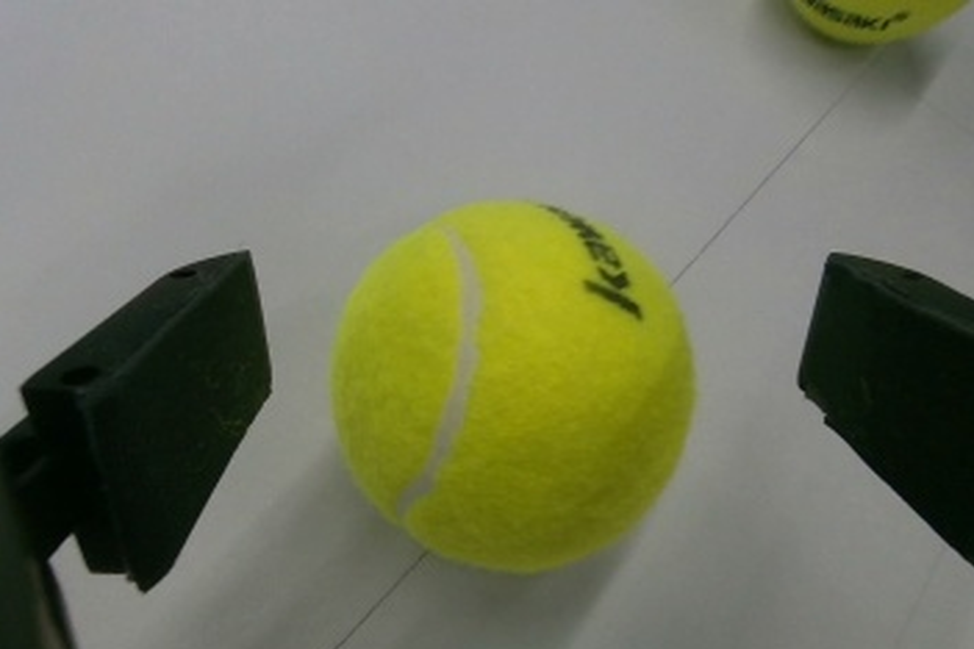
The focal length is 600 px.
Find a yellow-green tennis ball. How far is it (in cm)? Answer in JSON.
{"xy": [514, 359], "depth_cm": 8.2}
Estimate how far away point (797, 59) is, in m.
0.215
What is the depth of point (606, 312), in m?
0.087
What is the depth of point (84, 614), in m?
0.117
